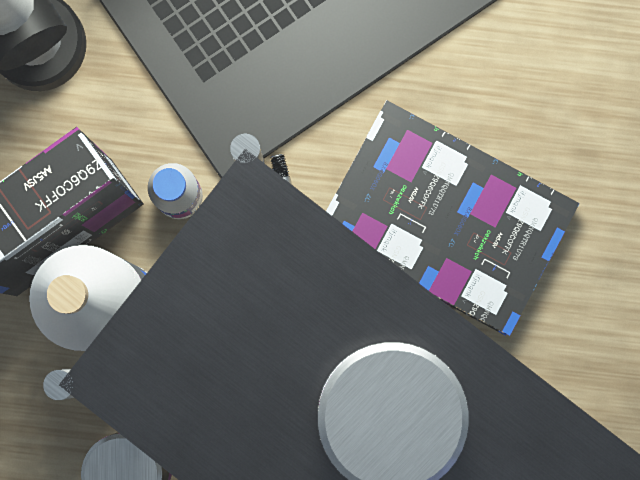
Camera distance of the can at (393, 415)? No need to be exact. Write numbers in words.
three feet

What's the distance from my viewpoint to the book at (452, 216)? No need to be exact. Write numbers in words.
five feet

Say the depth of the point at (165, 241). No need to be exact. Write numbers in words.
five feet

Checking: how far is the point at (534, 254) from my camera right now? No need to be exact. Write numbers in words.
five feet

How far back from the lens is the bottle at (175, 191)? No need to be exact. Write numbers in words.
four feet

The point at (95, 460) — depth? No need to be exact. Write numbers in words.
four feet

